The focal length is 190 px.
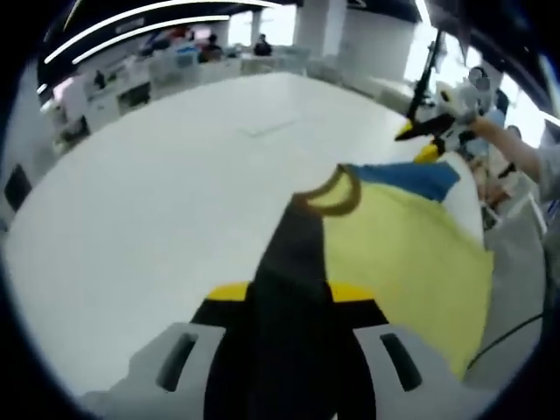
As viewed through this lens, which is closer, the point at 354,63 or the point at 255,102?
the point at 255,102

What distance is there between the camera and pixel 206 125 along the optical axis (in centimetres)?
39.6

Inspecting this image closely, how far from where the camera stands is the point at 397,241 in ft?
0.74

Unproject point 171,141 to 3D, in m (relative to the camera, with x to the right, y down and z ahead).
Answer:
(-0.258, -0.144, 0.343)

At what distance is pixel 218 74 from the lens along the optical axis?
1.68 meters

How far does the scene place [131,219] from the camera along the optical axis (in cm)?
20.6

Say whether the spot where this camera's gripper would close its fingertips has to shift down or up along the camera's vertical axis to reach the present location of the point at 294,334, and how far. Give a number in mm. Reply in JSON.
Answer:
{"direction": "down", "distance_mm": 73}

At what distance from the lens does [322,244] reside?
0.22 m

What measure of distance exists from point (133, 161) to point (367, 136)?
0.57 meters

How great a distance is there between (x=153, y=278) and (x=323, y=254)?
0.667 ft

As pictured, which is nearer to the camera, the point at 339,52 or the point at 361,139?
the point at 361,139

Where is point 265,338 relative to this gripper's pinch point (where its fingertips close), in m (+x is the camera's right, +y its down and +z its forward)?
(-0.017, 0.074, 0.018)

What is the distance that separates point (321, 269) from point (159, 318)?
18.9 centimetres

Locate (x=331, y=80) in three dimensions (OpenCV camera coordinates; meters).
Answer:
(0.812, -2.295, 2.782)

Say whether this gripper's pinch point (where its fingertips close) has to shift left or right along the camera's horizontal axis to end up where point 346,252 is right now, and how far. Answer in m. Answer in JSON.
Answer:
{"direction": "right", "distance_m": 0.075}

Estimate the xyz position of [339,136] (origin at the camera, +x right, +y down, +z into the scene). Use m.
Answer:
(0.126, -0.166, 0.417)

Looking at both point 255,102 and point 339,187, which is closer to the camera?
point 339,187

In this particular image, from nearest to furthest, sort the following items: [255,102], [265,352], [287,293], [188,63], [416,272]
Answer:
[265,352], [287,293], [416,272], [255,102], [188,63]

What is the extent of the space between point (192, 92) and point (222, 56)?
6.047 feet

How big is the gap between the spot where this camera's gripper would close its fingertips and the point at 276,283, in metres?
0.07

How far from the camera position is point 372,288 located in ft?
0.59

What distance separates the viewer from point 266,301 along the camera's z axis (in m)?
0.17

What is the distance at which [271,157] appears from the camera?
0.33 m

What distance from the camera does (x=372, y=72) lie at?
3.30 metres

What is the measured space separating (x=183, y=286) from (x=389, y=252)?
0.25 meters

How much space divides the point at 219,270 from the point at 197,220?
0.251 ft

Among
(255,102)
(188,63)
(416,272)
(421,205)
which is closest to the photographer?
(416,272)
